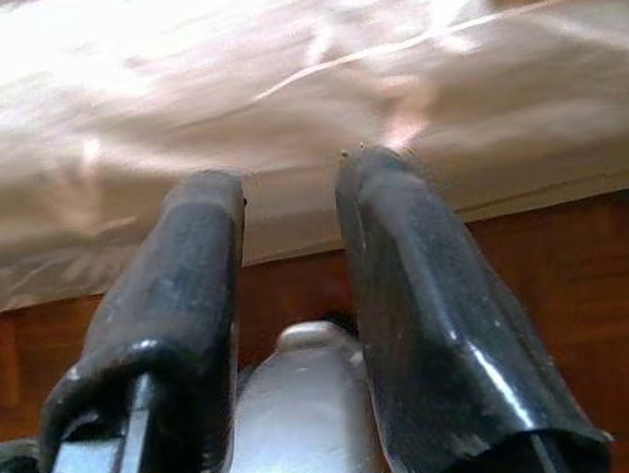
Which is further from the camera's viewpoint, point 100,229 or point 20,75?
point 100,229

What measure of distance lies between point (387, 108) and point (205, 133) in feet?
0.361

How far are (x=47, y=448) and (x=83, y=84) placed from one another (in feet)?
0.910

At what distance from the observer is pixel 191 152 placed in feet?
0.995

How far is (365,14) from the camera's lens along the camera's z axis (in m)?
0.293

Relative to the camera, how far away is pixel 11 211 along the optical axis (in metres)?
0.319

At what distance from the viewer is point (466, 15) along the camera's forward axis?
0.290m

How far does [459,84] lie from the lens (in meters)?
0.301

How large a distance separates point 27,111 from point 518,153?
0.307m

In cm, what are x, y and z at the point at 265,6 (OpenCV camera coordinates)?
(-2.9, -13.4, 29.3)

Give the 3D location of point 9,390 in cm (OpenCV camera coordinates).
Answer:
(-52.5, 26.4, 81.8)

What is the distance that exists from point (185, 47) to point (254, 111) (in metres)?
0.055

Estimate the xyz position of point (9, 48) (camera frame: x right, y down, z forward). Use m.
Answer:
(-0.186, -0.114, 0.292)

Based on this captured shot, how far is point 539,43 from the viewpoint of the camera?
29.4 cm

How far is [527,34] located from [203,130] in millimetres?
194

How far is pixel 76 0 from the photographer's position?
29.4cm

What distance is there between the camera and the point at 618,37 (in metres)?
0.294

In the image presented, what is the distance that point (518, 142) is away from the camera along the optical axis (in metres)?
0.323

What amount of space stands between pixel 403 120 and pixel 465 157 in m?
0.050

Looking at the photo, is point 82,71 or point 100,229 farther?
point 100,229
